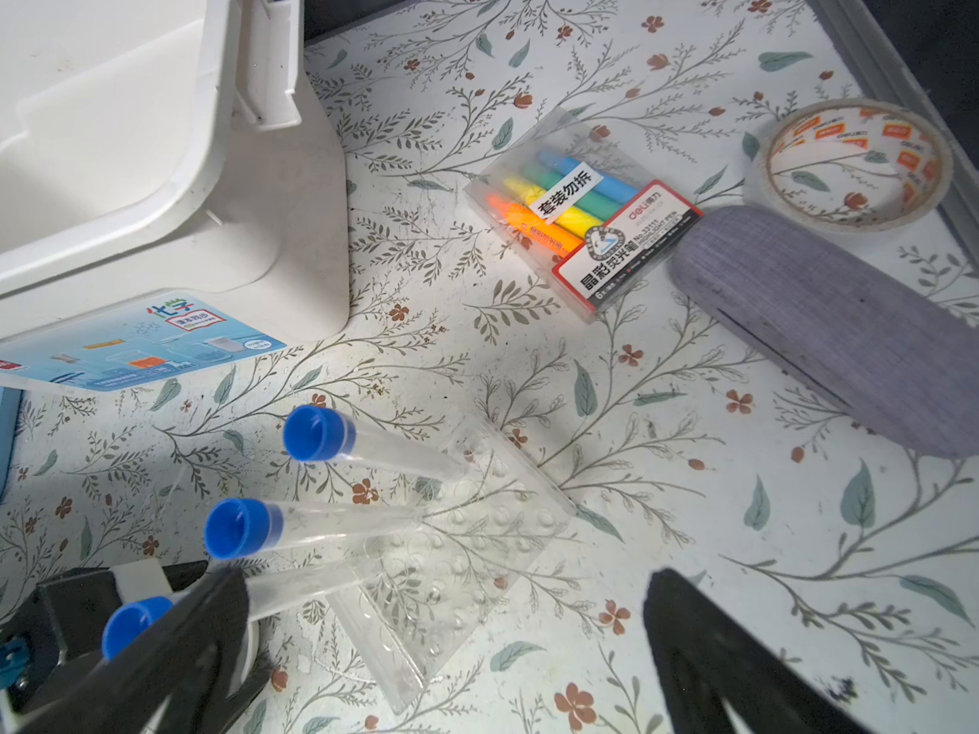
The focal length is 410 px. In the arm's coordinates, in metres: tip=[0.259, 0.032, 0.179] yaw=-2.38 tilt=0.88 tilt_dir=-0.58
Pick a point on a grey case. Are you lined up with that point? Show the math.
Grey case: at (846, 331)
Going straight down, the gripper lands at: (516, 555)
Offset right in the picture ≈ 0.172 m
Offset up in the picture ≈ 0.096 m
Picture right, in the arm's axes = (cos(yaw), sin(yaw)) = (cos(-2.38), sin(-2.38)) = (-0.724, -0.690)
Picture up, in the arm's axes = (-sin(yaw), cos(yaw)) = (0.690, -0.724)
Move = offset right × picture right + offset up × picture up = 0.172 × (-0.724, -0.690) + 0.096 × (0.690, -0.724) = (-0.058, -0.188) m
Target = tip + move = (0.259, 0.032) + (-0.058, -0.188) = (0.201, -0.156) m
Distance to move = √((-0.058)² + (-0.188)²) = 0.197 m
Lined up (within 0.02 m)? 0.197 ≥ 0.02, so no
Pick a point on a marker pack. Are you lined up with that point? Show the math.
Marker pack: at (580, 210)
Going straight down, the gripper lands at: (516, 555)
Offset right in the picture ≈ 0.061 m
Offset up in the picture ≈ 0.206 m
Picture right, in the arm's axes = (cos(yaw), sin(yaw)) = (cos(-2.38), sin(-2.38)) = (-0.724, -0.690)
Picture up, in the arm's axes = (-sin(yaw), cos(yaw)) = (0.690, -0.724)
Move = offset right × picture right + offset up × picture up = 0.061 × (-0.724, -0.690) + 0.206 × (0.690, -0.724) = (0.098, -0.191) m
Target = tip + move = (0.259, 0.032) + (0.098, -0.191) = (0.357, -0.159) m
Distance to move = √(0.098² + (-0.191)²) = 0.215 m
Lined up (within 0.02 m)? 0.215 ≥ 0.02, so no
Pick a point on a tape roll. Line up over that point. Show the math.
Tape roll: at (854, 166)
Going straight down, the gripper lands at: (516, 555)
Offset right in the picture ≈ 0.229 m
Offset up in the picture ≈ 0.211 m
Picture right, in the arm's axes = (cos(yaw), sin(yaw)) = (cos(-2.38), sin(-2.38)) = (-0.724, -0.690)
Picture up, in the arm's axes = (-sin(yaw), cos(yaw)) = (0.690, -0.724)
Move = offset right × picture right + offset up × picture up = 0.229 × (-0.724, -0.690) + 0.211 × (0.690, -0.724) = (-0.020, -0.311) m
Target = tip + move = (0.259, 0.032) + (-0.020, -0.311) = (0.239, -0.279) m
Distance to move = √((-0.020)² + (-0.311)²) = 0.312 m
Lined up before the move (within 0.02 m)? 0.312 ≥ 0.02, so no
